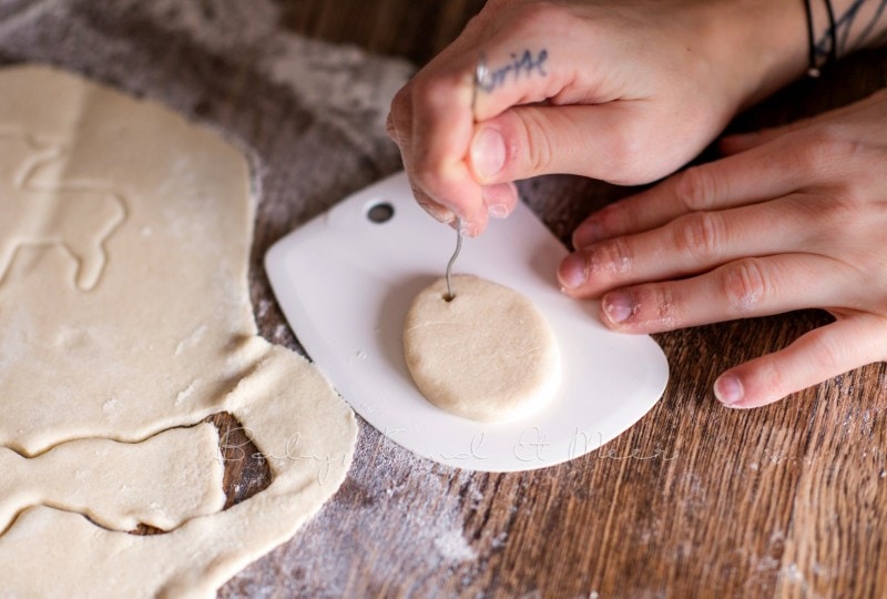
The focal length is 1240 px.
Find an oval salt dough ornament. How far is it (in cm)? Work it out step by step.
Location: (480, 349)
Edges: (409, 308), (553, 392)
Span in the image = sqrt((553 - 409)^2 + (392 - 308)^2) = 167 px
Physical span: about 5.3 cm
Depth = focal length * physical span / span in the image = 1240 * 5.3 / 167 = 39.4 cm
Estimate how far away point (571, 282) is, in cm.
40.8
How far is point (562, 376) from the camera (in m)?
0.394
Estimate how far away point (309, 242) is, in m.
0.433
